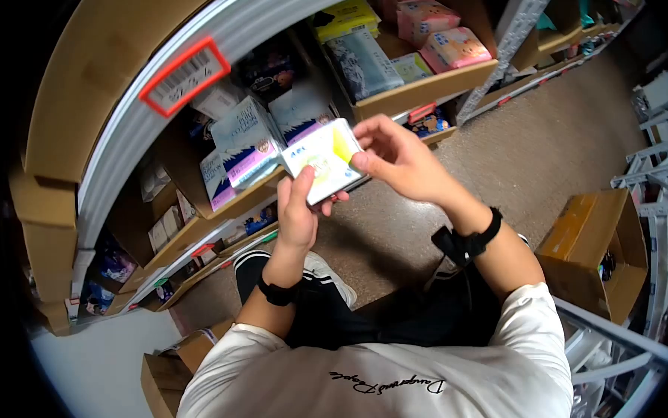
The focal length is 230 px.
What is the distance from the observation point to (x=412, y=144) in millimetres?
244

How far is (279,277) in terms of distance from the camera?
0.319 meters

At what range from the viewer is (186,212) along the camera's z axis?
0.444m

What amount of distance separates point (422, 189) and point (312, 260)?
71.7 cm

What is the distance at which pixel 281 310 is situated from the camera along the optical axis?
0.342 meters

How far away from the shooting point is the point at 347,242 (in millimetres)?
933

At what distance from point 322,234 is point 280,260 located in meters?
0.659

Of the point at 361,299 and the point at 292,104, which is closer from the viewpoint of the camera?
the point at 292,104

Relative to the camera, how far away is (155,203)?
542 mm

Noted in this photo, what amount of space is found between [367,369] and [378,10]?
764 mm

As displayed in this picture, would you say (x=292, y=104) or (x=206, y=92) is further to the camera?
(x=292, y=104)

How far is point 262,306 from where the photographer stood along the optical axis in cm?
32.8

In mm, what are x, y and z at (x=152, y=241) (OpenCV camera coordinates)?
(-499, 90, 481)

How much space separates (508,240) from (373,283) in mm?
707

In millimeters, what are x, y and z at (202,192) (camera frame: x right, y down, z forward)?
(-268, -31, 412)

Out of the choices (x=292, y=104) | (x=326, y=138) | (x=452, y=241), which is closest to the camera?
(x=326, y=138)

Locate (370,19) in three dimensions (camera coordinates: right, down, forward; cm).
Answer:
(5.9, -35.9, 32.4)

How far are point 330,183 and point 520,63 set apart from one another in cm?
57.2

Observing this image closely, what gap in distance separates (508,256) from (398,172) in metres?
0.196

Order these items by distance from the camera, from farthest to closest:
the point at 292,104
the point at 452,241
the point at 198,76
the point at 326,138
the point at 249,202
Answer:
the point at 249,202, the point at 292,104, the point at 452,241, the point at 326,138, the point at 198,76

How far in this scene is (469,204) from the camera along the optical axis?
25.3cm

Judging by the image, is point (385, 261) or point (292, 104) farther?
point (385, 261)

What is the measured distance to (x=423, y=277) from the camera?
0.827 metres
